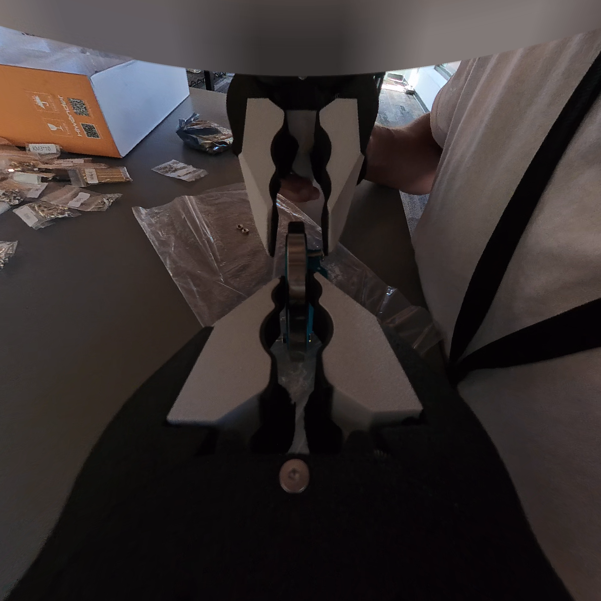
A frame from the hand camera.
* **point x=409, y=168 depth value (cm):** 34.3
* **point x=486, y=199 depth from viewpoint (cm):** 19.1
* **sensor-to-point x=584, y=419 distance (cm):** 11.8
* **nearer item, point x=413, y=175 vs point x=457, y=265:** point x=457, y=265
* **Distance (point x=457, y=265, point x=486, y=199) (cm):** 5.2
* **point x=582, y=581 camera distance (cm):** 11.9
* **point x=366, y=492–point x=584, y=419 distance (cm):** 14.1
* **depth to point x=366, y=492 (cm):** 4.7
